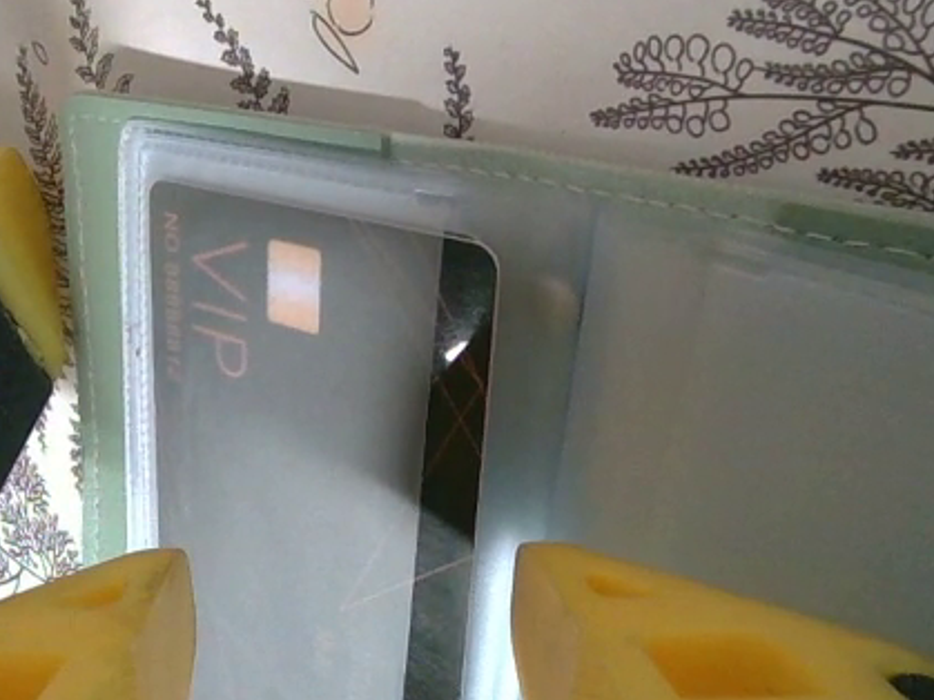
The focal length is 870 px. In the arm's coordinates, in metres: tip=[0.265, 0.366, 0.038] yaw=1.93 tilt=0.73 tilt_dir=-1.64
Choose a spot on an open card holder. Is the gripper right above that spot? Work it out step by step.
Open card holder: at (99, 344)
Where the gripper would land: (455, 516)
Offset right in the image ≈ -0.068 m
Offset up in the image ≈ 0.012 m
Image right, in the arm's axes = (cos(yaw), sin(yaw)) = (cos(1.93), sin(1.93)) = (-0.352, 0.936)
Image up, in the arm's axes = (-sin(yaw), cos(yaw)) = (-0.936, -0.352)
Move = offset right * image right + offset up * image up = -0.068 * (-0.352, 0.936) + 0.012 * (-0.936, -0.352) = (0.013, -0.068) m
Target = tip + move = (0.265, 0.366) + (0.013, -0.068) = (0.278, 0.298) m
Distance to move = sqrt(0.013^2 + (-0.068)^2) = 0.069 m
Lined up (within 0.02 m)? 0.069 >= 0.02, so no
